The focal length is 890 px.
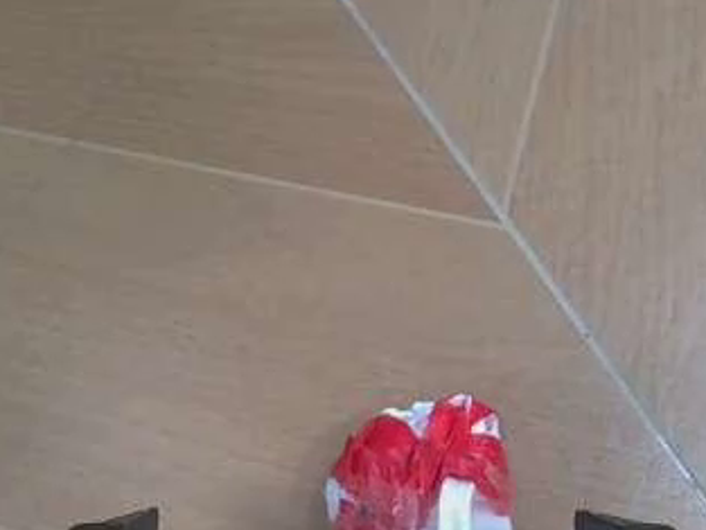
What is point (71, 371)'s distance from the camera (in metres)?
0.293

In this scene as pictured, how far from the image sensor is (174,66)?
0.336 meters

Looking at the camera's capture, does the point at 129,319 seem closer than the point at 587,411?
No

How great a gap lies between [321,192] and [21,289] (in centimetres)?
11.1

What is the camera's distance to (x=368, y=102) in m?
0.320

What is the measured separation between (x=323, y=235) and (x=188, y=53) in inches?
3.72

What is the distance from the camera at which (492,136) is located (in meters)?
0.309

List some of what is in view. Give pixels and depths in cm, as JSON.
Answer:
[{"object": "wood floor", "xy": [66, 118], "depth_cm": 33.3}]

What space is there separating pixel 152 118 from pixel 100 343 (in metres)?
0.088

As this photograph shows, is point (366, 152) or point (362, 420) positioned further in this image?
point (366, 152)

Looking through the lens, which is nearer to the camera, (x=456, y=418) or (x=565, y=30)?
(x=456, y=418)

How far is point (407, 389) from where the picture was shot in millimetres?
278

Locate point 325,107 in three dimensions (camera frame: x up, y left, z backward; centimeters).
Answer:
(5.6, 1.0, -32.1)

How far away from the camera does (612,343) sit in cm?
27.6

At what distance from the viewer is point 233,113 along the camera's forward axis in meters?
0.325

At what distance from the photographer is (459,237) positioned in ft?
0.971

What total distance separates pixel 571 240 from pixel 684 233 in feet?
0.117

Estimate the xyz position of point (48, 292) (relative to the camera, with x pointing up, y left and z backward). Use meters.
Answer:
(-0.010, 0.107, -0.305)
